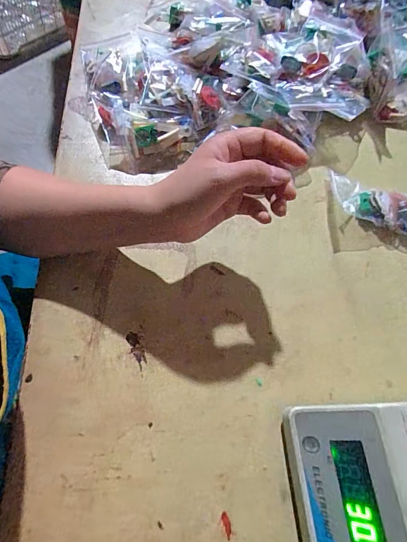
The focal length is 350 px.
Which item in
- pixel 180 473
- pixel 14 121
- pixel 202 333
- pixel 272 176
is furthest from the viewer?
pixel 14 121

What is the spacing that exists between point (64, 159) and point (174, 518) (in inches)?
15.42

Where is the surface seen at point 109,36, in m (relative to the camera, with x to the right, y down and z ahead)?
(-0.146, -0.367, 0.496)

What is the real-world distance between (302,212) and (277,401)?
0.222 meters

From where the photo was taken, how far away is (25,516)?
31.2cm

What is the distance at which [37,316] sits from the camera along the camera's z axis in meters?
0.360

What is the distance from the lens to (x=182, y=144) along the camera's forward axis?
438 mm

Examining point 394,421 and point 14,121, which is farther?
point 14,121

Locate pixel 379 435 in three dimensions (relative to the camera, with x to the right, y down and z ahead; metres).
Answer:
(0.138, 0.128, 0.326)

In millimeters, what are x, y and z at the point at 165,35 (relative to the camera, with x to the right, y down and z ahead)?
(-58, -360, 492)

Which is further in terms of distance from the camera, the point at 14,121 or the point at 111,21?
the point at 14,121

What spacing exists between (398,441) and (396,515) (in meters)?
0.049

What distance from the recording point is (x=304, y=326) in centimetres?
41.0

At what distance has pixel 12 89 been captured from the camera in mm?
1327

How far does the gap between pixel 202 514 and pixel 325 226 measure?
0.325 metres

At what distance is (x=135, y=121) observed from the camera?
1.373ft

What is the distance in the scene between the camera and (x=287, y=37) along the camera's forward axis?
0.508 metres

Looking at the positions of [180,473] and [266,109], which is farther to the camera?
[266,109]

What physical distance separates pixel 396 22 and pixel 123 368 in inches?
25.68

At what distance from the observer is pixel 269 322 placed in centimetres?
40.2

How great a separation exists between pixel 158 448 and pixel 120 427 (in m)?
0.038

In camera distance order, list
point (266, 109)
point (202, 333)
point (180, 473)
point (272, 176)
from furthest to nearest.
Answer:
point (266, 109)
point (202, 333)
point (180, 473)
point (272, 176)

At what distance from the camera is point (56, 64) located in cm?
134.9
